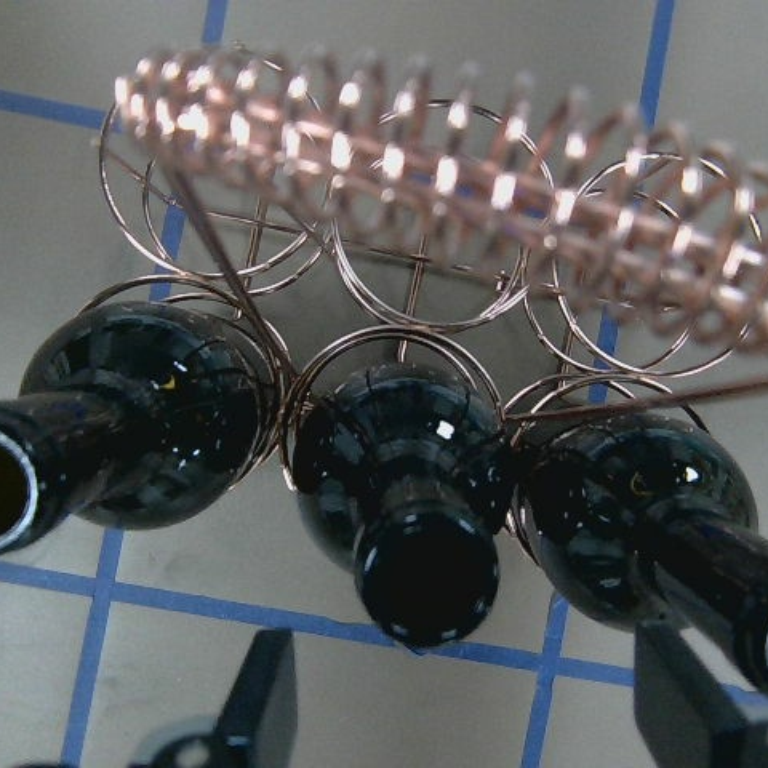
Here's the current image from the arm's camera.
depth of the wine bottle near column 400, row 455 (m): 0.20
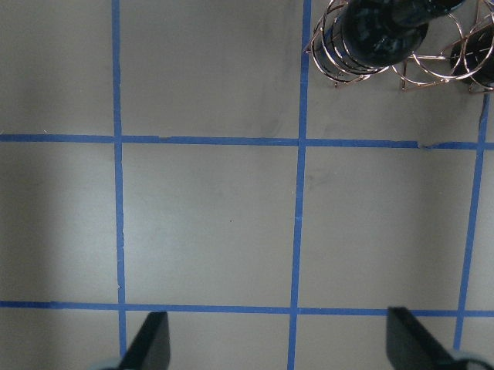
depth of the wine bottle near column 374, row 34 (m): 0.29
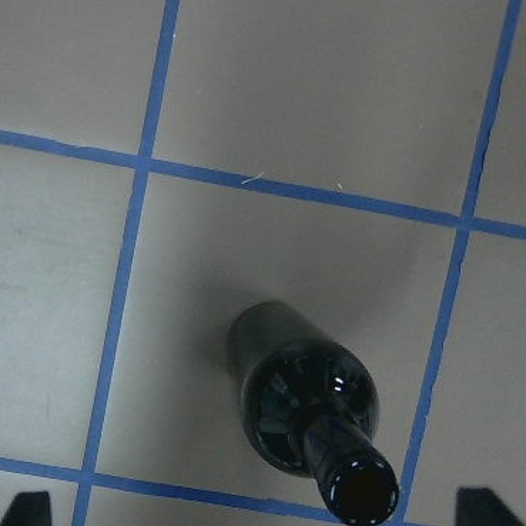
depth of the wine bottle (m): 0.32
